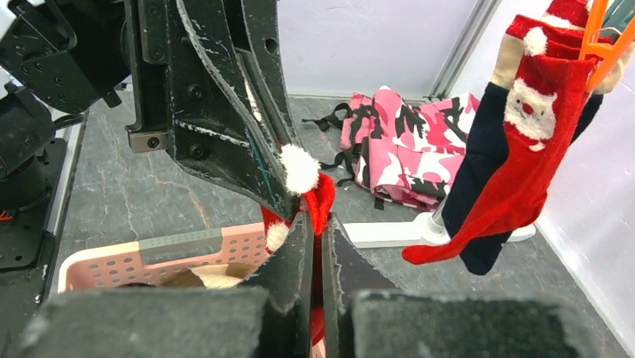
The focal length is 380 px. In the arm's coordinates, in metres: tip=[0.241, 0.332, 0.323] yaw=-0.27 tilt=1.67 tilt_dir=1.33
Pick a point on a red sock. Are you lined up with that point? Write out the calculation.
Red sock: at (545, 99)
Spot straight below the gripper: below the picture
Offset right in the picture ~ 0.153 m
Offset up in the picture ~ 0.125 m
Picture right, in the arm's axes = (cos(yaw), sin(yaw)) = (cos(-0.27), sin(-0.27)) = (0.964, -0.267)
Picture up, in the arm's axes = (-sin(yaw), cos(yaw)) = (0.267, 0.964)
Move = offset right * picture right + offset up * picture up = 0.153 * (0.964, -0.267) + 0.125 * (0.267, 0.964) = (0.181, 0.080) m
Target = tip + move = (0.241, 0.332) + (0.181, 0.080) = (0.422, 0.412) m
Distance to move = sqrt(0.181**2 + 0.080**2) = 0.198 m
Lined up (within 0.02 m)? 0.198 >= 0.02, so no
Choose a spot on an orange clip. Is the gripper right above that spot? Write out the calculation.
Orange clip: at (608, 51)
Spot straight below the gripper: below the picture
Offset right in the picture ~ 0.159 m
Offset up in the picture ~ 0.116 m
Picture right, in the arm's axes = (cos(yaw), sin(yaw)) = (cos(-0.27), sin(-0.27)) = (0.964, -0.267)
Picture up, in the arm's axes = (-sin(yaw), cos(yaw)) = (0.267, 0.964)
Move = offset right * picture right + offset up * picture up = 0.159 * (0.964, -0.267) + 0.116 * (0.267, 0.964) = (0.184, 0.069) m
Target = tip + move = (0.241, 0.332) + (0.184, 0.069) = (0.425, 0.401) m
Distance to move = sqrt(0.184**2 + 0.069**2) = 0.197 m
Lined up (within 0.02 m)? 0.197 >= 0.02, so no
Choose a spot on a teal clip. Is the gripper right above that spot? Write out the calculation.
Teal clip: at (622, 11)
Spot straight below the gripper: below the picture
Offset right in the picture ~ 0.171 m
Offset up in the picture ~ 0.142 m
Picture right, in the arm's axes = (cos(yaw), sin(yaw)) = (cos(-0.27), sin(-0.27)) = (0.964, -0.267)
Picture up, in the arm's axes = (-sin(yaw), cos(yaw)) = (0.267, 0.964)
Move = offset right * picture right + offset up * picture up = 0.171 * (0.964, -0.267) + 0.142 * (0.267, 0.964) = (0.203, 0.091) m
Target = tip + move = (0.241, 0.332) + (0.203, 0.091) = (0.444, 0.423) m
Distance to move = sqrt(0.203**2 + 0.091**2) = 0.222 m
Lined up (within 0.02 m)? 0.222 >= 0.02, so no
